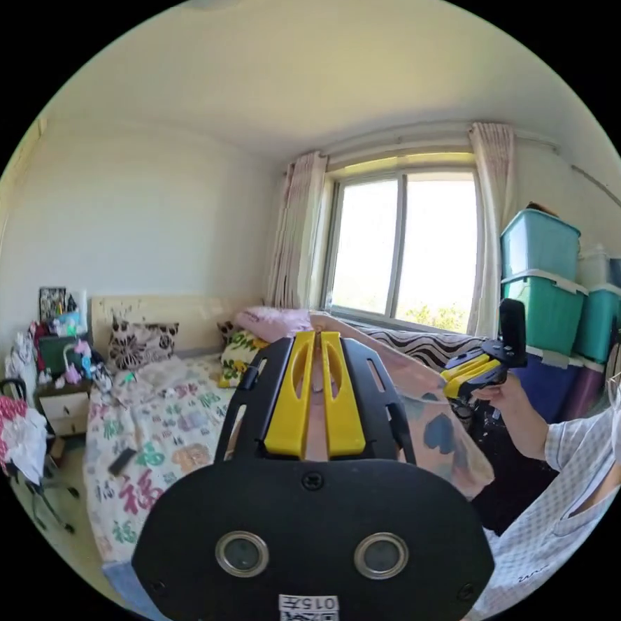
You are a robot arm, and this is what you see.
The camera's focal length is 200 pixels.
Measured from the camera, the farther of pixel (201,185) and pixel (289,191) is pixel (289,191).
The distance between the camera and pixel (483,300) comes out to one hundred centimetres.
Out of pixel (255,314) and pixel (179,396), the one further from the camera is pixel (255,314).
